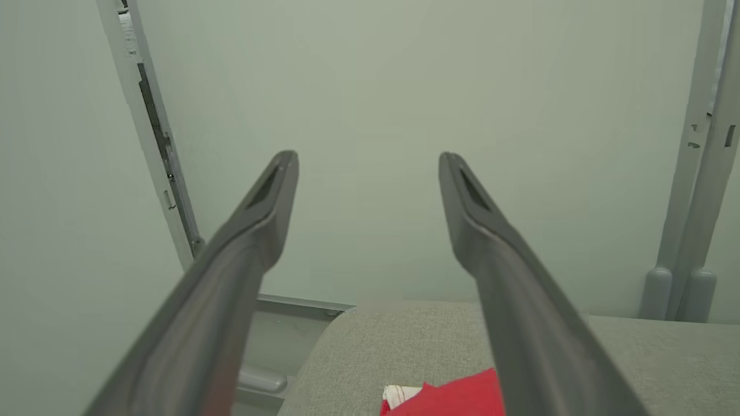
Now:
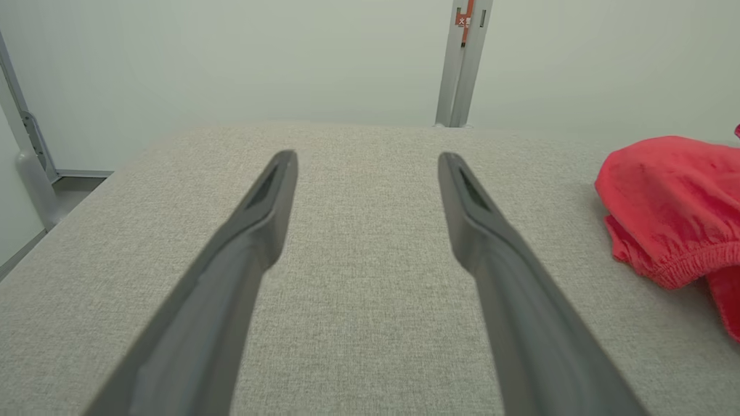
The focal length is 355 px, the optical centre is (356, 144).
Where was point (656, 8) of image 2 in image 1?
out of view
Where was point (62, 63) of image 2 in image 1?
[228, 191]
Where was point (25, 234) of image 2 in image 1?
hidden
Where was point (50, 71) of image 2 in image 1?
[217, 198]
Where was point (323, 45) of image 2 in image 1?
[503, 176]
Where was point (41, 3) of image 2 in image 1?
[213, 138]
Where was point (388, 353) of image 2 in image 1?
out of view
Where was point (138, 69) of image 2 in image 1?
[296, 199]
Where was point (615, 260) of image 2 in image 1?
out of view
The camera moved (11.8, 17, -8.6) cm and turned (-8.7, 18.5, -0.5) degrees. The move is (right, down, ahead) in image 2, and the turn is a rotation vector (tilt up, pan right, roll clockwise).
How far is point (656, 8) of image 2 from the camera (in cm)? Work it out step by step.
In image 1: out of view, so can't triangulate
Depth by eye ~ 72.2 cm
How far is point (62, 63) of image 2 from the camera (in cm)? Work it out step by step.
In image 1: (228, 191)
Lens distortion: too large to triangulate
Depth by eye ~ 76.7 cm
